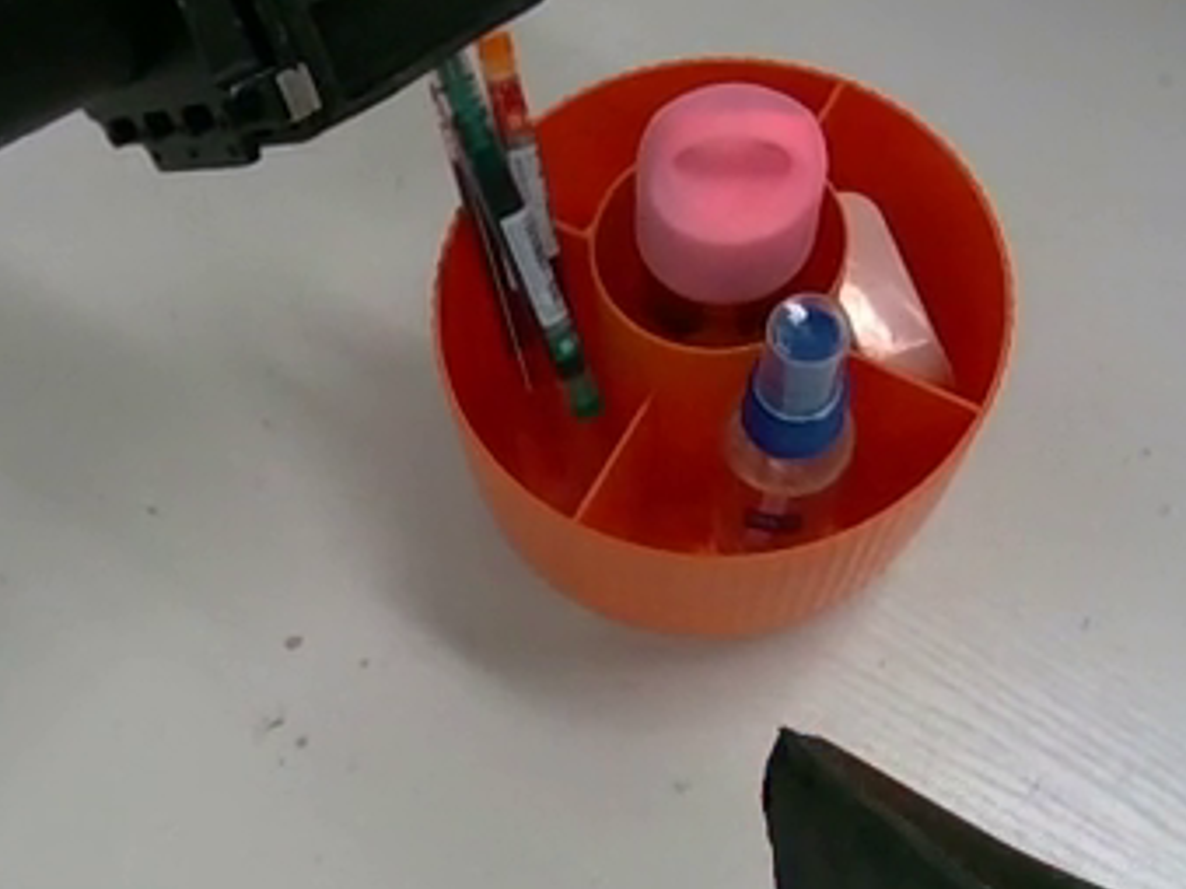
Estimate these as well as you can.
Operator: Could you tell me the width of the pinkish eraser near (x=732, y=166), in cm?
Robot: 3.9 cm.
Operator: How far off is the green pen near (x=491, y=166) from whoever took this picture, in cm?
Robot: 35.1 cm.
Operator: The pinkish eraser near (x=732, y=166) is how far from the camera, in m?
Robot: 0.296 m.
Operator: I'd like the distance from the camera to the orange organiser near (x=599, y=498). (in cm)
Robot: 34.6 cm.
